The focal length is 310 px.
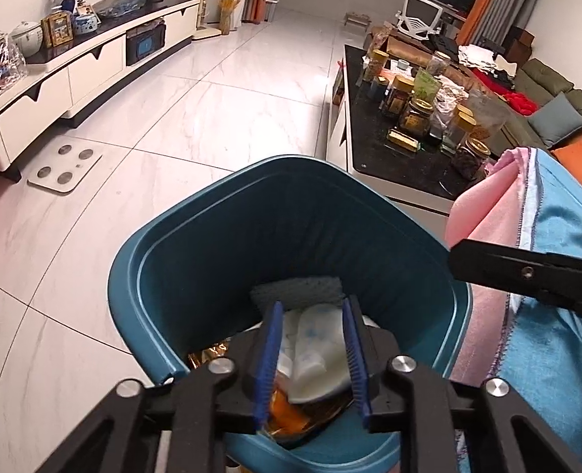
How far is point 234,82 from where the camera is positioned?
1723 mm

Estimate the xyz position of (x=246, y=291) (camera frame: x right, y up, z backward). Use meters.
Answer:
(-0.042, -0.052, -0.287)

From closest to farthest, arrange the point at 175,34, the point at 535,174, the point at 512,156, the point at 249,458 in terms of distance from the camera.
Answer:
1. the point at 249,458
2. the point at 535,174
3. the point at 512,156
4. the point at 175,34

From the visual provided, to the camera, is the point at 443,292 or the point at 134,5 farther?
the point at 134,5

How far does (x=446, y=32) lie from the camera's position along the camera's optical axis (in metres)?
3.05

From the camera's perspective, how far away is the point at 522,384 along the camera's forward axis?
9.5 centimetres

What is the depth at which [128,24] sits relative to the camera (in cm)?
121.6

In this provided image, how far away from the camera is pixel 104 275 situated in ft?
2.63

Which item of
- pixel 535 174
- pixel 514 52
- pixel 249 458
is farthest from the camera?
pixel 514 52

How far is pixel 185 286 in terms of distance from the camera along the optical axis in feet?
0.71

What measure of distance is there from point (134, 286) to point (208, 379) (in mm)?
91

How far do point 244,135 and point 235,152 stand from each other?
147 millimetres

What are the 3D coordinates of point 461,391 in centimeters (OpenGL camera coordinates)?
(4.6, -4.4, -6.8)

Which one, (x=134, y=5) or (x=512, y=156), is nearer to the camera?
(x=512, y=156)

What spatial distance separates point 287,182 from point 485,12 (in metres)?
3.61

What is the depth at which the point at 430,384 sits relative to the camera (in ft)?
0.22

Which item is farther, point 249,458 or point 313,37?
point 313,37

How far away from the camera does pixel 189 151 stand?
122.1 cm

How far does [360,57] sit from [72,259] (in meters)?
1.50

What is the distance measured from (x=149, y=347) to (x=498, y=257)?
145mm

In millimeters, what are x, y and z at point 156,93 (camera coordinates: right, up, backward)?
(-772, 790, -1489)

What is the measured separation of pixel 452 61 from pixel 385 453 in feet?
9.05

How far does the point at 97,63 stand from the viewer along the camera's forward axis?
114.3 cm
